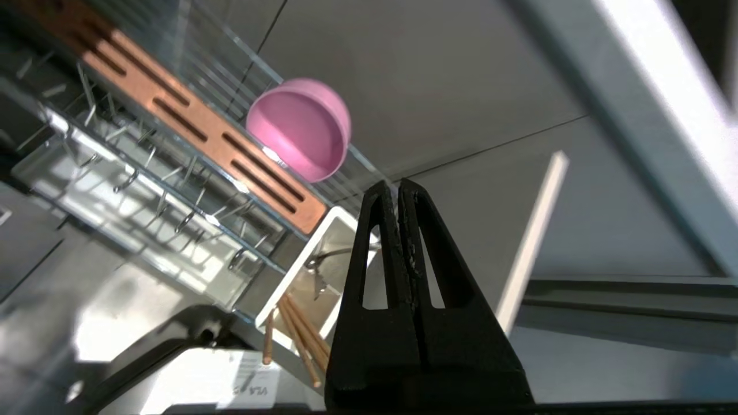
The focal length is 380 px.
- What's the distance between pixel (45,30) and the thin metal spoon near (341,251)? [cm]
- approx. 37.5 centimeters
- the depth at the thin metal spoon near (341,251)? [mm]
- approx. 438 millimeters
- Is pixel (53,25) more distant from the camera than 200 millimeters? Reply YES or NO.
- YES
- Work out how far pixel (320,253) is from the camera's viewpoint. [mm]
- approx. 433 millimeters
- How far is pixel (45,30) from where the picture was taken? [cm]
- approx. 36.9 centimeters
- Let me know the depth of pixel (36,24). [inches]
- approx. 14.4 inches
